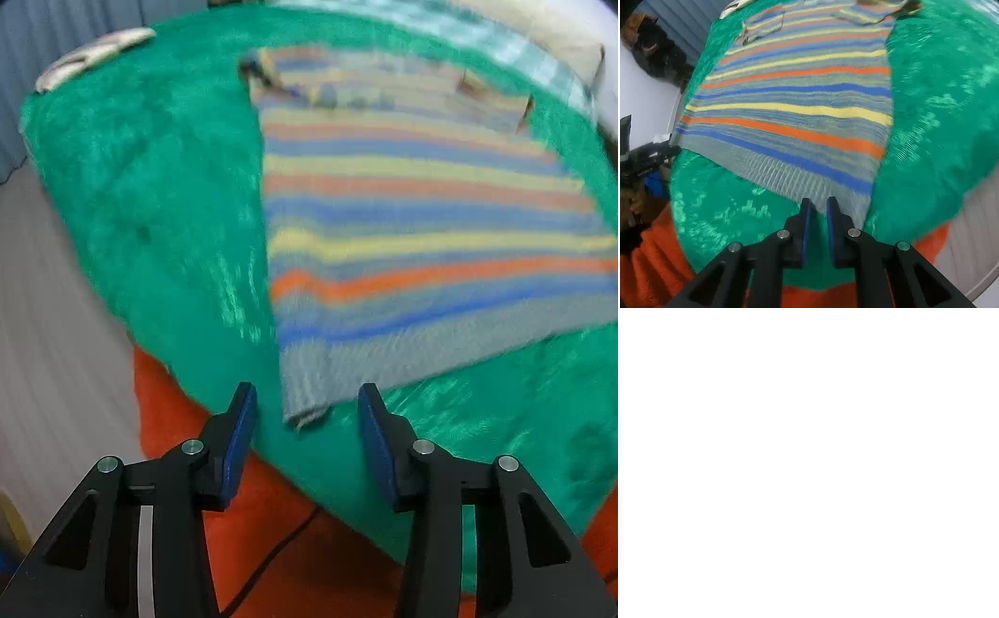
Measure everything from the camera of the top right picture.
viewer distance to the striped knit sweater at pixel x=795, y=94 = 16.5 cm.
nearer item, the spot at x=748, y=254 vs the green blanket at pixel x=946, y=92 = The spot at x=748, y=254.
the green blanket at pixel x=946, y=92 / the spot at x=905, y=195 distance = 11.4 cm.
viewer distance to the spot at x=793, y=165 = 13.5 cm.
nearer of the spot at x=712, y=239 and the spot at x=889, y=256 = The spot at x=889, y=256.
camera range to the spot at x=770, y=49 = 23.6 cm.
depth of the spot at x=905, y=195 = 9.9 cm.
